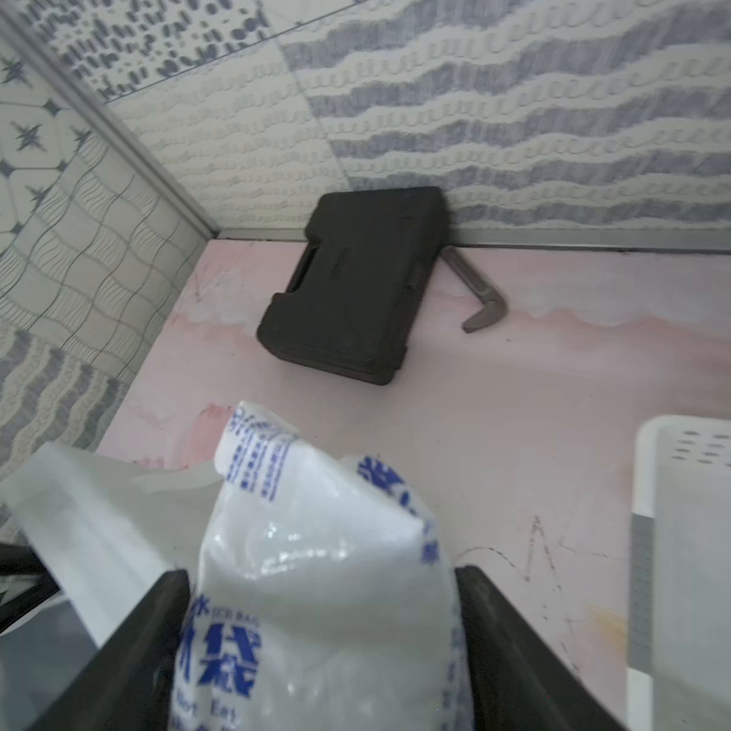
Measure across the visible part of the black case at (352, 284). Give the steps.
True size: about 23.3 cm
Opposite edges: (321, 369), (387, 190)
Apparent size = sqrt((387 - 321)^2 + (369 - 190)^2) = 191 px
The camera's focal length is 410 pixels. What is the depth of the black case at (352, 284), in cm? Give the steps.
Distance from the camera = focal length * true size / apparent size = 410 * 23.3 / 191 = 50.0 cm
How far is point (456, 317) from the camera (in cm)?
47.6
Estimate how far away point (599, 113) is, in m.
0.352
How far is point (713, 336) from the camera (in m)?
0.348
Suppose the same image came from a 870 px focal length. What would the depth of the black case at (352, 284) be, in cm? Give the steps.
Distance from the camera = focal length * true size / apparent size = 870 * 23.3 / 191 = 106.1 cm
